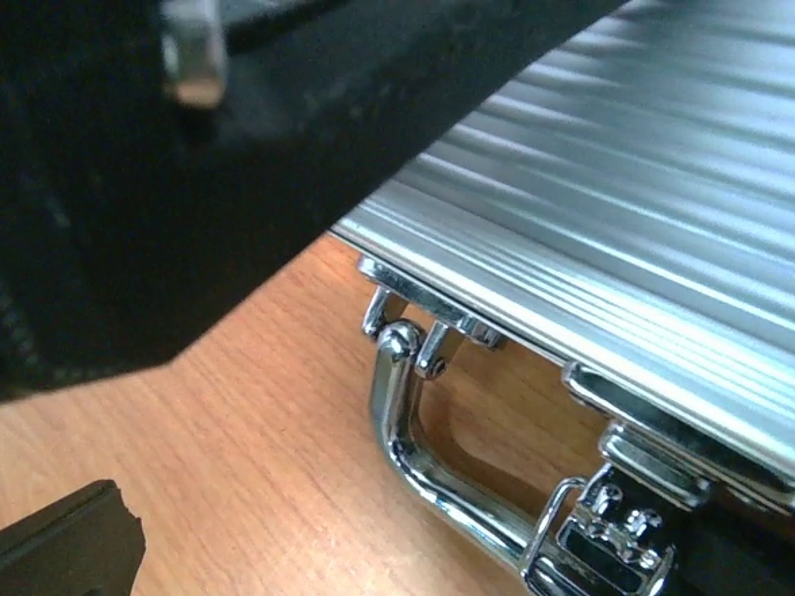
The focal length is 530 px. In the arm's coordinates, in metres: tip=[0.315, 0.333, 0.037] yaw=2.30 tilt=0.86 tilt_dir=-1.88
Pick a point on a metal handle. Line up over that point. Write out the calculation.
Metal handle: at (500, 530)
Spot straight below the gripper: (435, 504)
Gap right in the image ≈ 0.014 m
Gap up in the image ≈ -0.004 m
Image right, in the arm's axes = (cos(yaw), sin(yaw)) = (cos(2.30), sin(2.30)) = (-0.666, 0.746)
Image up, in the arm's axes = (-sin(yaw), cos(yaw)) = (-0.746, -0.666)
Move = gap right × image right + gap up × image up = 0.014 × (-0.666, 0.746) + (-0.004) × (-0.746, -0.666) = (-0.006, 0.013) m
Target = tip + move = (0.315, 0.333) + (-0.006, 0.013) = (0.309, 0.346) m
Distance to move = √((-0.006)² + 0.013²) = 0.014 m
Already lined up (within 0.02 m)? 0.014 < 0.02, so yes
